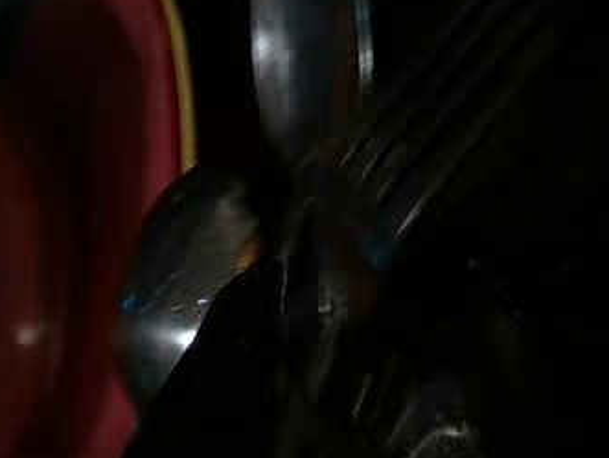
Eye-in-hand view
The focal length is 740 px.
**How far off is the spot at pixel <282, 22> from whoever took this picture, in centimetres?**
13.4 cm.

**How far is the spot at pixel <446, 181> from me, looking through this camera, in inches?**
3.5 in.

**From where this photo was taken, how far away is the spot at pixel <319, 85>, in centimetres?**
12.2 cm.

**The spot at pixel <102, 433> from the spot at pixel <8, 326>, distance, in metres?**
0.050 m.

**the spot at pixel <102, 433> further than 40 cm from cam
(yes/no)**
No.

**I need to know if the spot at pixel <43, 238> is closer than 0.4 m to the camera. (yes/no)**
Yes.

